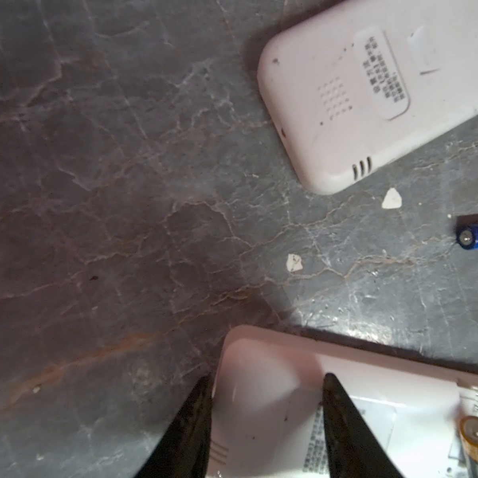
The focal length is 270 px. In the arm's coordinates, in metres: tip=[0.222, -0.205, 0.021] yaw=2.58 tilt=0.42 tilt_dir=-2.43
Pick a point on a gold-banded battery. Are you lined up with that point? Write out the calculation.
Gold-banded battery: pixel (476, 433)
Spot straight below the gripper: (265, 391)
Offset right in the image: about 0.082 m
Offset up in the image: about -0.022 m
Image right, in the arm's axes = (cos(yaw), sin(yaw)) = (cos(2.58), sin(2.58)) = (-0.846, 0.533)
Image up, in the arm's axes = (-sin(yaw), cos(yaw)) = (-0.533, -0.846)
Move = offset right * image right + offset up * image up = 0.082 * (-0.846, 0.533) + (-0.022) * (-0.533, -0.846) = (-0.058, 0.062) m
New position = tip + move = (0.222, -0.205) + (-0.058, 0.062) = (0.164, -0.143) m
Distance to move = sqrt((-0.058)^2 + 0.062^2) = 0.085 m
Lined up (within 0.02 m)? 0.085 >= 0.02, so no
